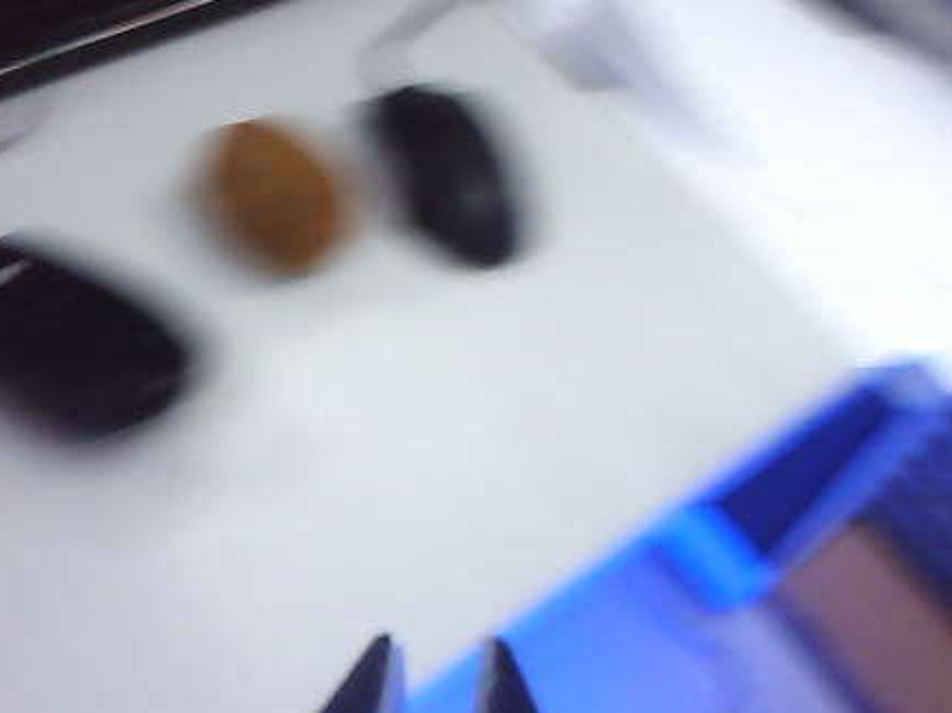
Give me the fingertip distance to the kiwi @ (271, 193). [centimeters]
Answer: about 33.4 cm
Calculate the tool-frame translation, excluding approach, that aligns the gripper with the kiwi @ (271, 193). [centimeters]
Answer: left by 10.3 cm and down by 9.8 cm
